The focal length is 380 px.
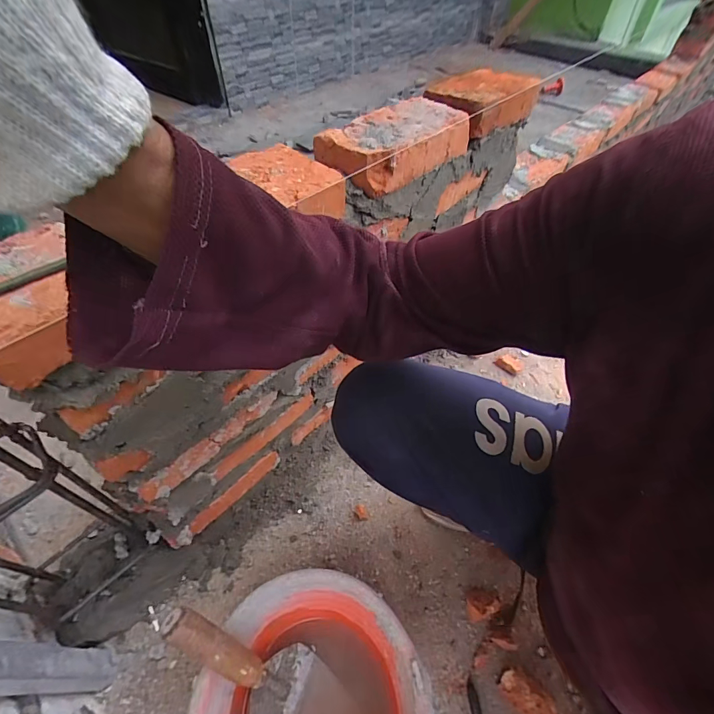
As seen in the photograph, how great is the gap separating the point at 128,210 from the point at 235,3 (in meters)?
1.769

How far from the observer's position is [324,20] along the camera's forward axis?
1.731 meters

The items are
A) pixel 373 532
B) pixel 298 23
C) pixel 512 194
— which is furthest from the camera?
pixel 298 23

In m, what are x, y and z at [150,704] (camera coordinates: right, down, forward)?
(-0.265, 0.446, 0.489)

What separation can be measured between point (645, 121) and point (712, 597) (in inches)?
68.23

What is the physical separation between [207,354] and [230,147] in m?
1.621

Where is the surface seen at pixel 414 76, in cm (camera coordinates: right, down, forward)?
(31.7, -155.0, 210.4)

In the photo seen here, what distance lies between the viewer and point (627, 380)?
196mm

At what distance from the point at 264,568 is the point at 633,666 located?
501 millimetres

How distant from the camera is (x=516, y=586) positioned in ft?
1.937

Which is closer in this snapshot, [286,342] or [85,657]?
[286,342]

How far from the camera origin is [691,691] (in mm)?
179

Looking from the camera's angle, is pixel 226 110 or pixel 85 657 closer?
pixel 85 657

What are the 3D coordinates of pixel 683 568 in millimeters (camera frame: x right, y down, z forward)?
(148, 96, 172)

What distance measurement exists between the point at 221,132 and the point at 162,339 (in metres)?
1.698

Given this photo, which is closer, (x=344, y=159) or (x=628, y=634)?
(x=628, y=634)

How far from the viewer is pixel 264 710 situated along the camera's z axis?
429 mm

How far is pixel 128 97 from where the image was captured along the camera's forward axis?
4.72 inches

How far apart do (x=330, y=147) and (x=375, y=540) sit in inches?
22.63

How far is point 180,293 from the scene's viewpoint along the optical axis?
6.88 inches

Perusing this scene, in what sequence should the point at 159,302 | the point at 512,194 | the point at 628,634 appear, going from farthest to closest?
the point at 512,194
the point at 628,634
the point at 159,302

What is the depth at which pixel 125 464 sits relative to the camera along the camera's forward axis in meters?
0.380

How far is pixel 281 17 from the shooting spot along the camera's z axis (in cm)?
151.6
